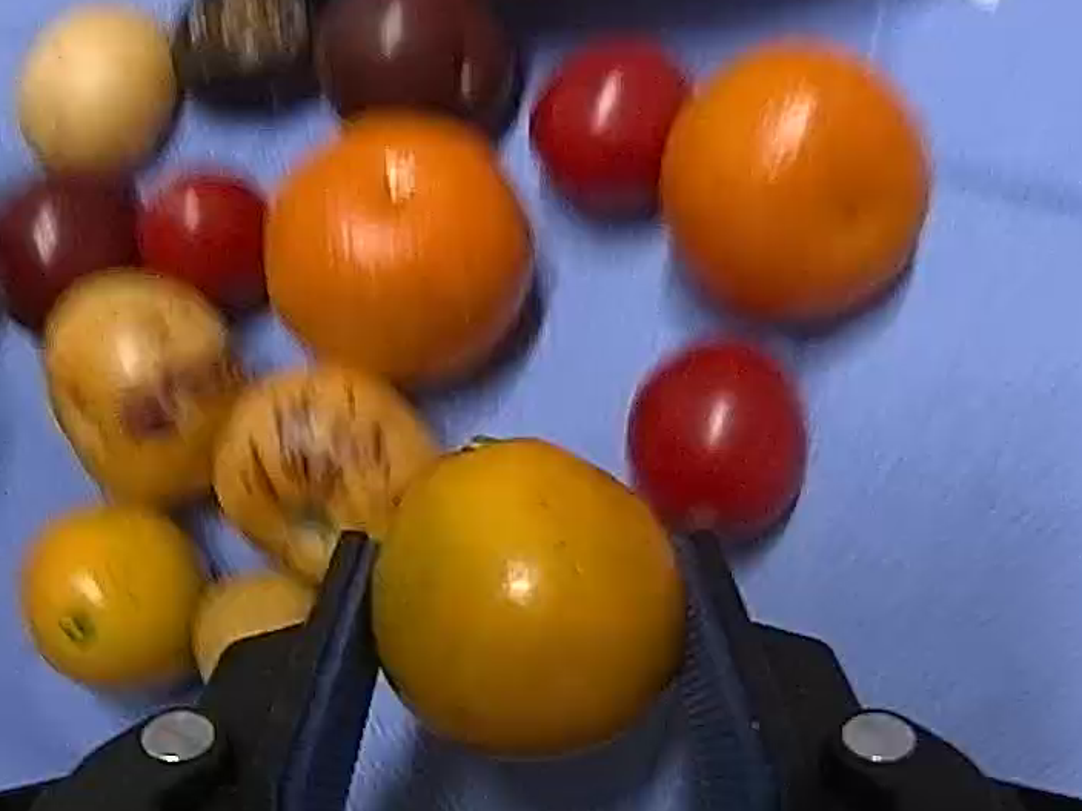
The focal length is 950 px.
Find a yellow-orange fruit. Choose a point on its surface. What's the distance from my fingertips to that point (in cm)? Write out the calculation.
Where the fingertips would meet: at (530, 587), depth ≈ 12.9 cm
Yellow-orange fruit: at (532, 622), depth ≈ 9.4 cm
Forward = object depth - fingertip depth = 9.4 - 12.9 = -3.5 cm
Right of the fingertips ≈ 0.0 cm
Down from the fingertips ≈ -0.6 cm
Total distance = √(forward² + right² + down²) = √((-3.5)² + 0.0² + (-0.6)²) = 3.6 cm
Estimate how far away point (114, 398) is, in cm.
15.6
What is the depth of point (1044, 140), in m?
0.167
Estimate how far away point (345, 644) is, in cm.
9.2
